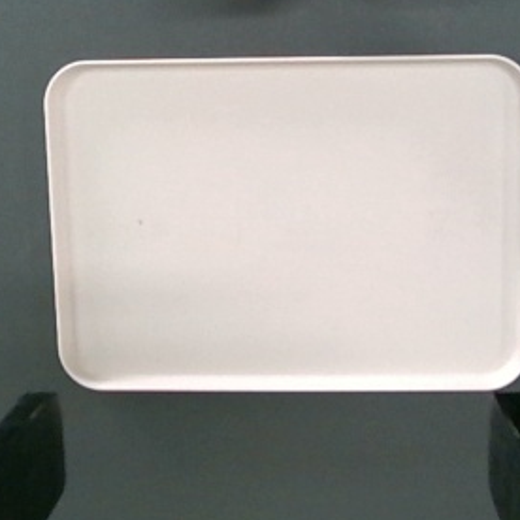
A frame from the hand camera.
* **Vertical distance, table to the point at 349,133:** 0 inches
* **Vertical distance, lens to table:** 22 inches
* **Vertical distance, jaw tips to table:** 16 inches
